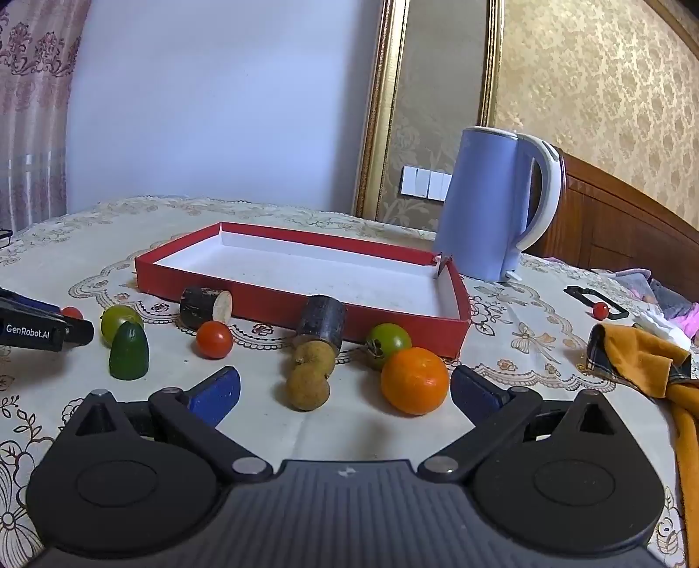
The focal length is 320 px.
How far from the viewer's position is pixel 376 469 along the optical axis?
0.056 meters

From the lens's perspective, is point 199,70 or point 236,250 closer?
point 236,250

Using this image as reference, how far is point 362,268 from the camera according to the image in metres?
0.422

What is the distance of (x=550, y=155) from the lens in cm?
35.5

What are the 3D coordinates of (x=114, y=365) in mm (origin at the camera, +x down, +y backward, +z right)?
(49, -171, -151)

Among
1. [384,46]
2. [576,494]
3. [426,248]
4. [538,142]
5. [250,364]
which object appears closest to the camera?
[576,494]

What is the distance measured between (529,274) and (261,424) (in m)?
0.550

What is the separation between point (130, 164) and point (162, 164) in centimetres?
14.8

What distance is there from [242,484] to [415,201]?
1023 millimetres

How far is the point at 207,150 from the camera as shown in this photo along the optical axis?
97.6 centimetres

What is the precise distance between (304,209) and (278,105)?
468 millimetres

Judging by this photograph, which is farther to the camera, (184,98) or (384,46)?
(184,98)

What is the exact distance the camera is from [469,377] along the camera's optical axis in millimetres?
116

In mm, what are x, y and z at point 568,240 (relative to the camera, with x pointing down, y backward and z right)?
(-181, -973, 807)

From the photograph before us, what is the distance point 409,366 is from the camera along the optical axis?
0.188 metres

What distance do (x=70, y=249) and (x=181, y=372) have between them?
37.5cm

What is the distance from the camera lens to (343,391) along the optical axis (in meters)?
0.209

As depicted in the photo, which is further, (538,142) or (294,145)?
(294,145)

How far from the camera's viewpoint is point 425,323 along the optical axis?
0.246 metres

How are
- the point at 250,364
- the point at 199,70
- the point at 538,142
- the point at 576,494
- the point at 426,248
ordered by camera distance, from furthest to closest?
the point at 199,70 → the point at 426,248 → the point at 538,142 → the point at 250,364 → the point at 576,494

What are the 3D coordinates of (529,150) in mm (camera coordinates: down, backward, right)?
(-202, -386, 266)

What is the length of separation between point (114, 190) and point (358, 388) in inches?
50.03

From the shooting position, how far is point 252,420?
172 mm
